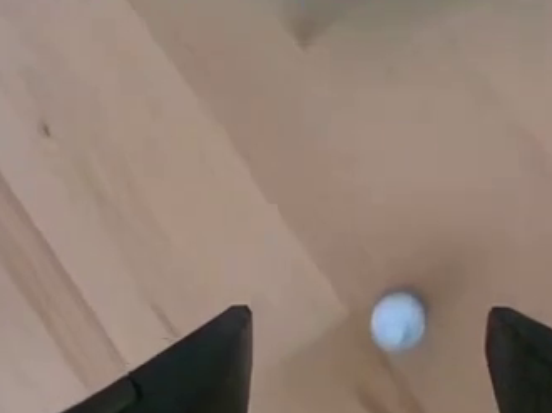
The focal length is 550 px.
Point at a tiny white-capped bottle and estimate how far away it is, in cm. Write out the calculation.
Position in the image: (397, 320)
Opposite edges: (398, 291), (398, 351)
Size in pixels = 351 - 291 = 60 px
True size ≈ 2.1 cm
Distance = focal length × true size / size in pixels = 550 × 2.1 / 60 = 19.2 cm
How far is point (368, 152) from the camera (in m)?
0.213
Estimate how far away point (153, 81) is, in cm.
22.9
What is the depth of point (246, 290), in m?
0.225
